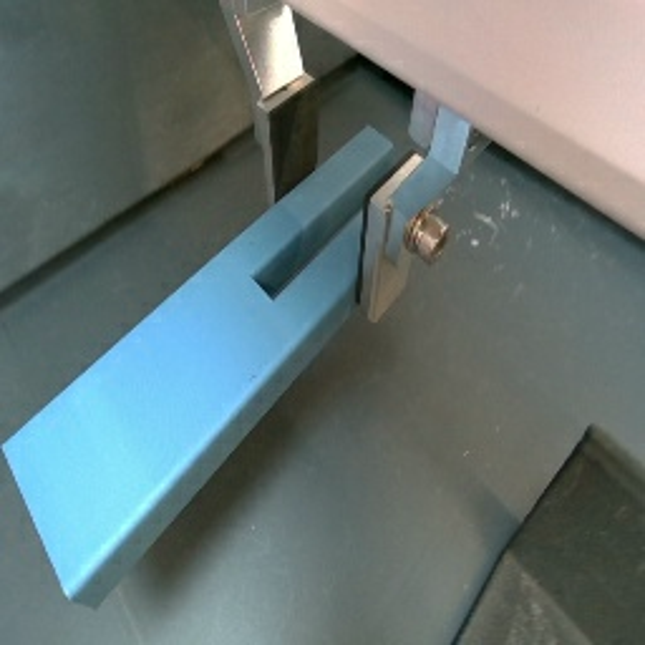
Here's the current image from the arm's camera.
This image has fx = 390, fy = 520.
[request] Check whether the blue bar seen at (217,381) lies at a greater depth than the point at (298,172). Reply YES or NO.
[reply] NO
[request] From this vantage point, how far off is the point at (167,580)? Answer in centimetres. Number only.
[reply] 13.3
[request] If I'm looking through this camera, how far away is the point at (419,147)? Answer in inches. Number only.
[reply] 9.5
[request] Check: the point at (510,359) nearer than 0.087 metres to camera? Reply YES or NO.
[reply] NO
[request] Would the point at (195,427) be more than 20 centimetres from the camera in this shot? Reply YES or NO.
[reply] NO
